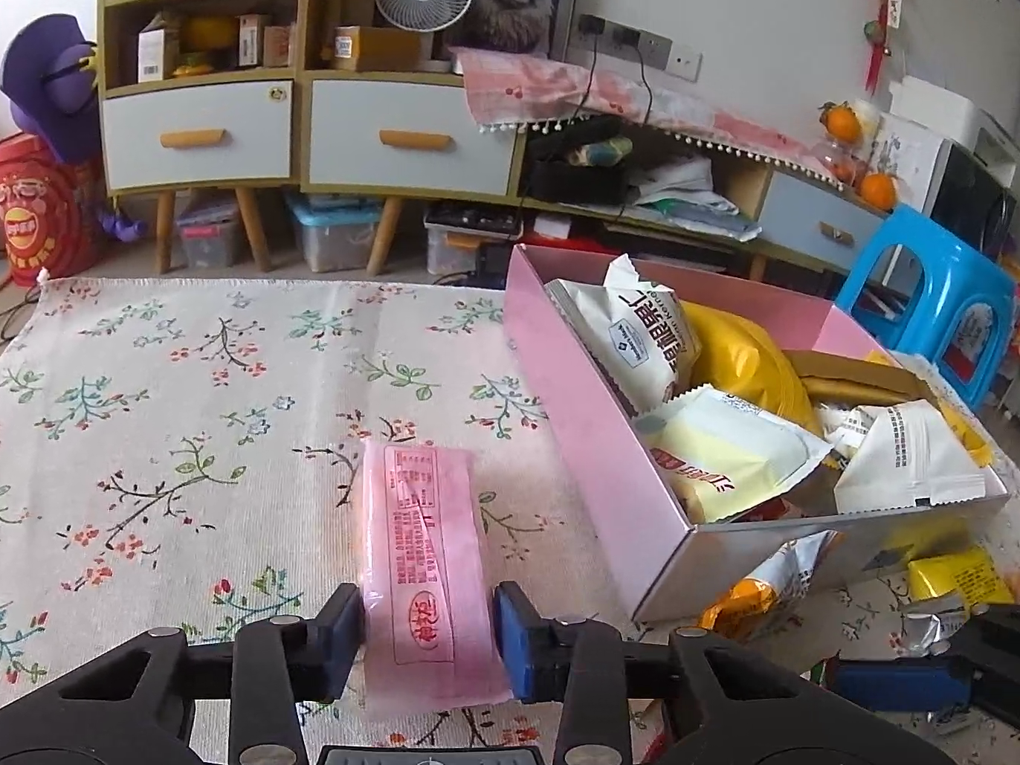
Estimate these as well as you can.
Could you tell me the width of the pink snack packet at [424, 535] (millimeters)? 32
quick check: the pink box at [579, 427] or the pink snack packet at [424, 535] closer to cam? pink snack packet
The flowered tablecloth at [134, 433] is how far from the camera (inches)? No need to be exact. 8
